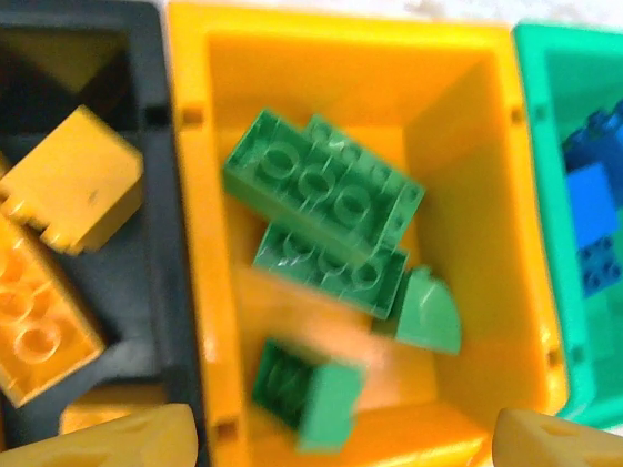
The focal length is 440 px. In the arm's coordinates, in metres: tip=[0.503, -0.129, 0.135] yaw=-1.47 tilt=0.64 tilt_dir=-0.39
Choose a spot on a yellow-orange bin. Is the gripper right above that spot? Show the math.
Yellow-orange bin: pixel (471, 133)
Spot straight below the gripper: (269, 373)
Gap right in the picture ≈ 0.071 m
Gap up in the picture ≈ 0.097 m
Picture right, in the arm's axes = (cos(yaw), sin(yaw)) = (cos(-1.47), sin(-1.47)) = (0.101, -0.995)
Picture up, in the arm's axes = (-sin(yaw), cos(yaw)) = (0.995, 0.101)
Move = gap right × picture right + gap up × picture up = 0.071 × (0.101, -0.995) + 0.097 × (0.995, 0.101) = (0.104, -0.061) m
New position = tip + move = (0.503, -0.129) + (0.104, -0.061) = (0.607, -0.190) m
Distance to move = √(0.104² + (-0.061)²) = 0.121 m
Lined up (within 0.02 m)? 0.121 ≥ 0.02, so no
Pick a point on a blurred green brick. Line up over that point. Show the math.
Blurred green brick: pixel (305, 393)
Spot straight below the gripper: (269, 373)
Gap right in the picture ≈ 0.010 m
Gap up in the picture ≈ -0.005 m
Picture right, in the arm's axes = (cos(yaw), sin(yaw)) = (cos(-1.47), sin(-1.47)) = (0.101, -0.995)
Picture up, in the arm's axes = (-sin(yaw), cos(yaw)) = (0.995, 0.101)
Move = gap right × picture right + gap up × picture up = 0.010 × (0.101, -0.995) + (-0.005) × (0.995, 0.101) = (-0.004, -0.010) m
New position = tip + move = (0.503, -0.129) + (-0.004, -0.010) = (0.499, -0.139) m
Distance to move = √((-0.004)² + (-0.010)²) = 0.011 m
Lined up before moving (within 0.02 m)? 0.011 < 0.02, so yes
